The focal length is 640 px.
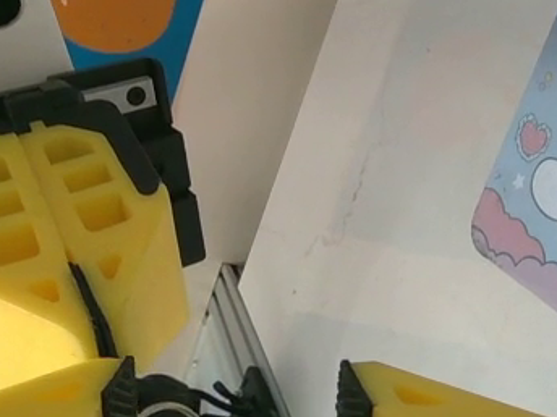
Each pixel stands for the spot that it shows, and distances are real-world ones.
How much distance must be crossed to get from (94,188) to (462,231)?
0.303m

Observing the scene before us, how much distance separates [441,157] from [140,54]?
0.416m

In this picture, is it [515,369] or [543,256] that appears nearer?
[543,256]

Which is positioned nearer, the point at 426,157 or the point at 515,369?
the point at 515,369

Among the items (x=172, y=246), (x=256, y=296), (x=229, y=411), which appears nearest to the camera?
(x=172, y=246)

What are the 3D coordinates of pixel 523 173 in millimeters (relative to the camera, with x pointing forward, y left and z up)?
(247, -92, 14)

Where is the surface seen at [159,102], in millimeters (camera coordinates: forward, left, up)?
(194, 37, 33)

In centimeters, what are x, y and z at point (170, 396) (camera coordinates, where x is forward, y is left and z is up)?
(51.9, 8.7, -15.1)

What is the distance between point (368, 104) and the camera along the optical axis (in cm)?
55.6

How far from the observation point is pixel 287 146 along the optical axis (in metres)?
0.726

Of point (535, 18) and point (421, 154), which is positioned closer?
point (535, 18)

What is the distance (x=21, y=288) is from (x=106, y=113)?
5.6 centimetres

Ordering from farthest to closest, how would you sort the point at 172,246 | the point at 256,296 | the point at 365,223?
1. the point at 256,296
2. the point at 365,223
3. the point at 172,246

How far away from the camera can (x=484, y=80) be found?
0.407 metres

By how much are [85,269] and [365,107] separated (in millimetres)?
467

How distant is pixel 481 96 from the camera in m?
0.408

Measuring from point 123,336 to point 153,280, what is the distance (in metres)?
0.015

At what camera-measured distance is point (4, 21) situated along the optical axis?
151 millimetres

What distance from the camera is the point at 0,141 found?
0.466 feet

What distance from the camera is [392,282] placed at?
45.8 cm

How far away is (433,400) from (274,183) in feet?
2.170

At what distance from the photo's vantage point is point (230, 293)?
78.5cm

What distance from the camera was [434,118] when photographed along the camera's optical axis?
0.451m
